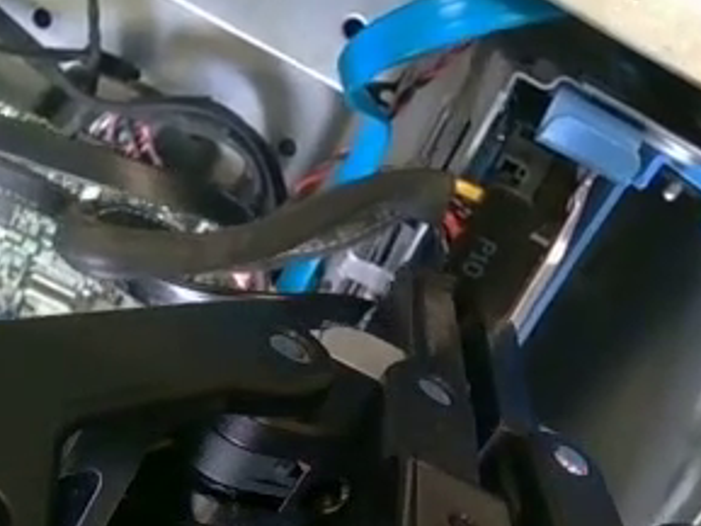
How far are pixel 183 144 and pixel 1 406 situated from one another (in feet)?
0.75

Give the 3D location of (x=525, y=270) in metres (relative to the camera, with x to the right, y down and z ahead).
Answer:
(0.030, 0.001, 0.165)

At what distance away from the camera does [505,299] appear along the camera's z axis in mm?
166

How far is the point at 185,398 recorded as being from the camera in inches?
3.87

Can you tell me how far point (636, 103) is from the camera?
0.508 feet

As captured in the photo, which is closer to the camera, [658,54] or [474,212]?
[658,54]

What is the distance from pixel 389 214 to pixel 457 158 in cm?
1.6

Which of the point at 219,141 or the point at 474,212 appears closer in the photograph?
the point at 474,212

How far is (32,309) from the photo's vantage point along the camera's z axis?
32.1cm

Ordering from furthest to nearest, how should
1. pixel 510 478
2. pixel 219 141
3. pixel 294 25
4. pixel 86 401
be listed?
pixel 219 141 > pixel 294 25 > pixel 510 478 > pixel 86 401

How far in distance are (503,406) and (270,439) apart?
4.1 cm

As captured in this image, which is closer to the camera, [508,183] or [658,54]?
[658,54]

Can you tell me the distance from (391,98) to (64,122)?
5.52 inches

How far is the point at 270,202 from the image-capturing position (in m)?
0.31

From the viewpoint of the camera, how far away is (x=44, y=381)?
0.290 feet

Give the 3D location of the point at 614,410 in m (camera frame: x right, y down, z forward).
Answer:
(0.064, 0.036, 0.226)

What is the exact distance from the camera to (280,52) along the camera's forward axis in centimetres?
21.2

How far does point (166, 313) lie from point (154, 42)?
8.39 inches

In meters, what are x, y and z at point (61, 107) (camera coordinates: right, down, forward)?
(-0.088, -0.047, 0.307)

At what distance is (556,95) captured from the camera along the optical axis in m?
0.15

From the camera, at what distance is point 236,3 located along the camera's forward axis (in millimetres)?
210

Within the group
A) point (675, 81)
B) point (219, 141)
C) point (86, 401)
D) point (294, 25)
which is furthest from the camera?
point (219, 141)

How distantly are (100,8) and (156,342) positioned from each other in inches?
8.86
